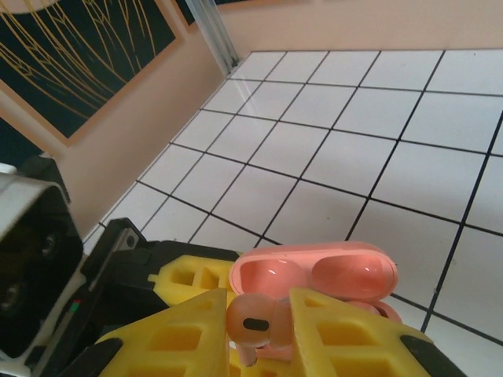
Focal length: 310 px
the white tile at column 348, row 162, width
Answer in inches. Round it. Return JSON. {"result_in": 4}
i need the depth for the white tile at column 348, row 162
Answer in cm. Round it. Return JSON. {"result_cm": 42}
